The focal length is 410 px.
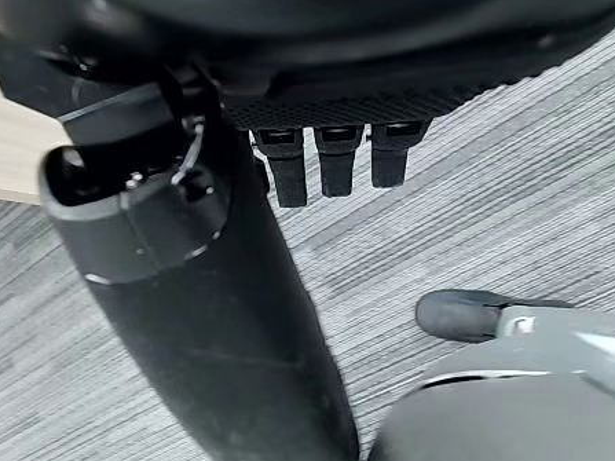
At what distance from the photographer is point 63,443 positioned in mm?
780

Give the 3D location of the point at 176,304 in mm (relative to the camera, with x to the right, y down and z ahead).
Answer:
(-22, 13, 70)

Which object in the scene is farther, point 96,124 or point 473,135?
point 473,135

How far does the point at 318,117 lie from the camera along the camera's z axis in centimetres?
7.1

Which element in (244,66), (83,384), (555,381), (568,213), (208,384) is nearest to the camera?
(244,66)

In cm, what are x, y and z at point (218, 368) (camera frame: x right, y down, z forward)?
(-1.7, 2.6, 7.8)

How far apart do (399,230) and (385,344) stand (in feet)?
0.540

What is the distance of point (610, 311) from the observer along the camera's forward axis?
0.530 metres

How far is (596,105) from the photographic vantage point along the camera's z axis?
0.545 meters

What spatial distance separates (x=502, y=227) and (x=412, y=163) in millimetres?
150

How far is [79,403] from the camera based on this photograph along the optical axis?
30.26 inches

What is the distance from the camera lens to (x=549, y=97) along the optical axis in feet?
1.842

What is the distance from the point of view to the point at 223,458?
0.093 meters

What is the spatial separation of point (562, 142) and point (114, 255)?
61.5 cm

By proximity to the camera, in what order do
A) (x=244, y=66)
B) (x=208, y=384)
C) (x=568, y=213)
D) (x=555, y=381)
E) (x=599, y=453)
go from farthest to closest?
(x=568, y=213) → (x=555, y=381) → (x=599, y=453) → (x=208, y=384) → (x=244, y=66)

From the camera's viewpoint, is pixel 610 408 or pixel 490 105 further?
pixel 490 105

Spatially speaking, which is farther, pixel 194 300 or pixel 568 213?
pixel 568 213

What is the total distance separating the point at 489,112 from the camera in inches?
22.87

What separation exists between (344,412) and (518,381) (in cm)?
9.7

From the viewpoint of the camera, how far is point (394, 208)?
610 mm

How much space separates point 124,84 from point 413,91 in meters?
0.042

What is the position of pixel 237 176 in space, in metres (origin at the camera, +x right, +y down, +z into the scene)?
(-0.012, -0.009, 0.068)

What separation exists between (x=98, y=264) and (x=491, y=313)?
55.9cm
